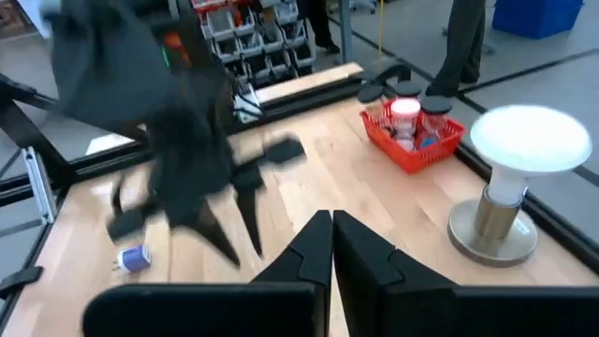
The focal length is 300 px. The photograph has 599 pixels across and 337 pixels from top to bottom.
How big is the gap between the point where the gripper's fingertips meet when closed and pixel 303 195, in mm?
402

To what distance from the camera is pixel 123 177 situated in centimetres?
60.7

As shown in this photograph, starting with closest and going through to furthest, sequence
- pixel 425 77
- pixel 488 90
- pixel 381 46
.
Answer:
pixel 488 90
pixel 425 77
pixel 381 46

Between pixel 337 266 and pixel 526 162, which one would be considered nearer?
pixel 337 266

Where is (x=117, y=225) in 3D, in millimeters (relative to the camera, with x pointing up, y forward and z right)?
(-45, 257, -156)

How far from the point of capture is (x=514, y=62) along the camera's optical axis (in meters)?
2.329

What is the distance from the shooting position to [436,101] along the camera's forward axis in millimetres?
470

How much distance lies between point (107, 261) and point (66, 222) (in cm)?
16.4

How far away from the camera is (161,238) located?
493mm

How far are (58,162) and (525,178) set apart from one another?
79.0cm

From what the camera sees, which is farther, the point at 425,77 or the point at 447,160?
the point at 425,77

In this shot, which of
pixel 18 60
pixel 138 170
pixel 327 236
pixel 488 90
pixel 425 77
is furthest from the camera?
pixel 18 60

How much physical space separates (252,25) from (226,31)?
0.186 meters

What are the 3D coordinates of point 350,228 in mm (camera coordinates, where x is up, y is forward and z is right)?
(-16, 87, 14)

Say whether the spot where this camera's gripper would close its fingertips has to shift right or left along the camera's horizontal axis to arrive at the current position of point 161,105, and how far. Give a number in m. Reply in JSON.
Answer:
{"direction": "left", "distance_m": 0.095}

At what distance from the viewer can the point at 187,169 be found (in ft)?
0.706

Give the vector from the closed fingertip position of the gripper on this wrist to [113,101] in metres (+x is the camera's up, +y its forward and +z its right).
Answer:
(0.059, 0.066, -0.119)

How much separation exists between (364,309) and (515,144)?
0.914ft

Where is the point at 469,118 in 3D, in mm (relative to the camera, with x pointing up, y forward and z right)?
(336, 1904, 1062)

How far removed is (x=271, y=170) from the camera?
0.571m

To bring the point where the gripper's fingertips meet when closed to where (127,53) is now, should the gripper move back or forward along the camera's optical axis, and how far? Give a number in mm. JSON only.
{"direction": "forward", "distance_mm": 67}

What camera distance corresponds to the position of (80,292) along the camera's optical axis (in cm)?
43.9

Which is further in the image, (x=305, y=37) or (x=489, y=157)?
(x=305, y=37)

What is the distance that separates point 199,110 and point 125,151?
0.527m

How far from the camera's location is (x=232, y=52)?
2.168 metres

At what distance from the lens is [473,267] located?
36.8cm

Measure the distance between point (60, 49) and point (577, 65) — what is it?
2957mm
